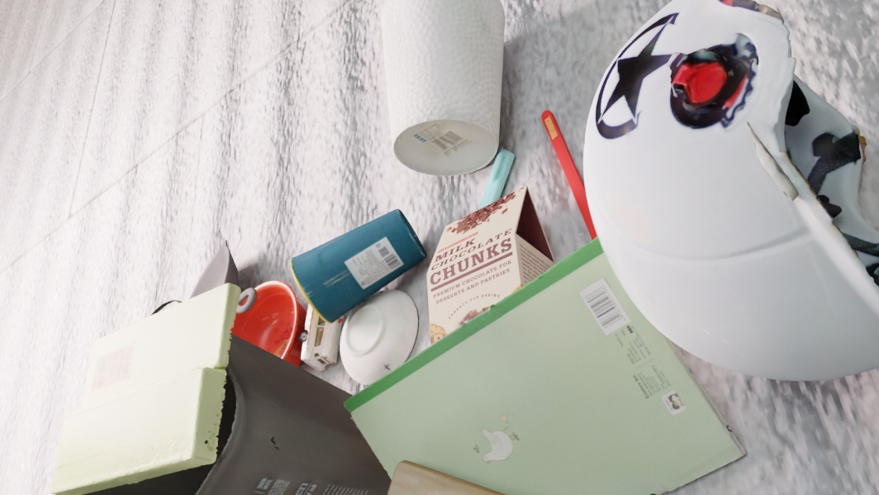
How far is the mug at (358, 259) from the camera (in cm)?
77.4
